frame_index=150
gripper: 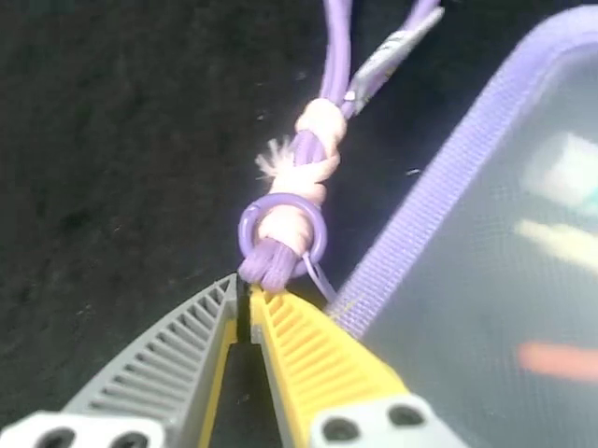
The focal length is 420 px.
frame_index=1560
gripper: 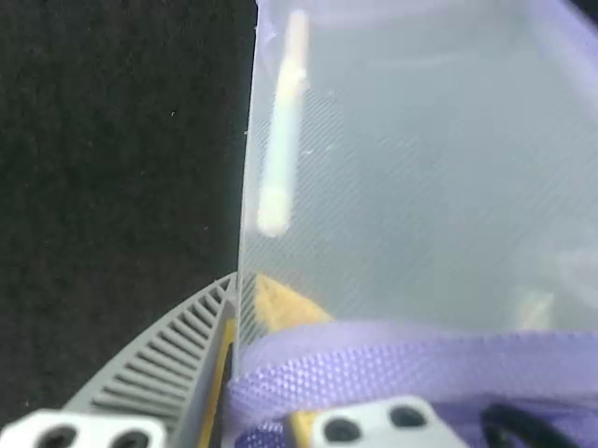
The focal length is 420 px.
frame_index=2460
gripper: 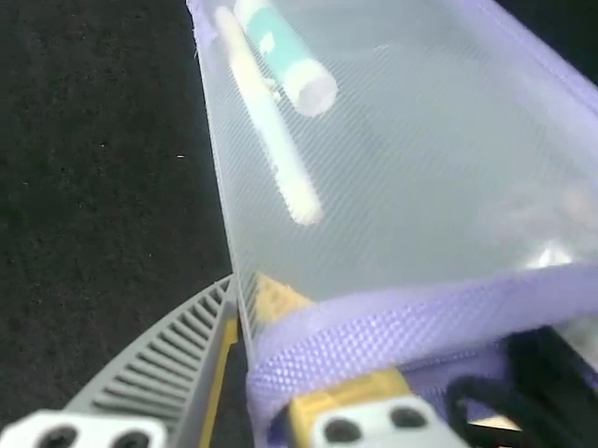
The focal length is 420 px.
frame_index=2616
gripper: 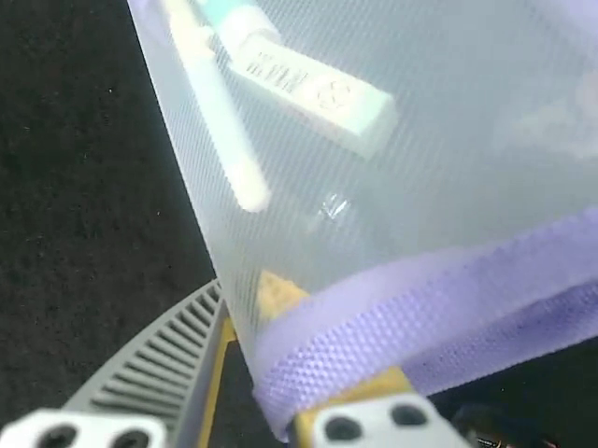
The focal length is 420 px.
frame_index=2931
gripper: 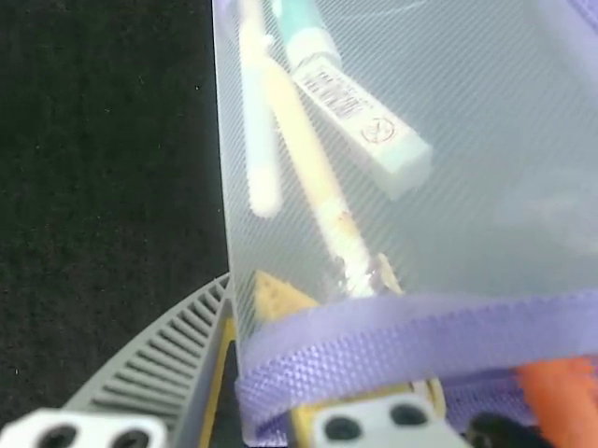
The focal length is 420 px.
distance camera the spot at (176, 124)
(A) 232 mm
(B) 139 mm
A

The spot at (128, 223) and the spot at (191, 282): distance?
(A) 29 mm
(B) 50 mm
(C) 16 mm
B

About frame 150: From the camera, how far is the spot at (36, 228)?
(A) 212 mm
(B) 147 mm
B

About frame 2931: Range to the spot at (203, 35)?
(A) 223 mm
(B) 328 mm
A

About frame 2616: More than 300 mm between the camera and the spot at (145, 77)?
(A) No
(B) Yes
A

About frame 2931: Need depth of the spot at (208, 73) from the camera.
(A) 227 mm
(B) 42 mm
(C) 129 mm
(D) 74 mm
A

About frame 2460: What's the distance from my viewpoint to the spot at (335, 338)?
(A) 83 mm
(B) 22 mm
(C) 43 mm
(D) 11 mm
A

